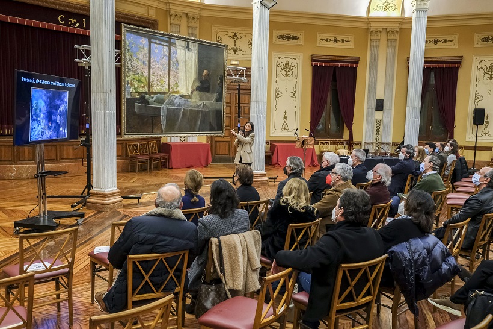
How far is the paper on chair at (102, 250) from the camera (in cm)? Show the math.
Opposite edges: (93, 251), (110, 248)
Real span ≈ 14.1 cm
Span in pixels = sqrt((110 - 93)^2 + (251 - 248)^2) = 17 px
Focal length ≈ 420 px
Distance = focal length * real span / span in pixels = 420 * 14.1 / 17 = 348.4 cm
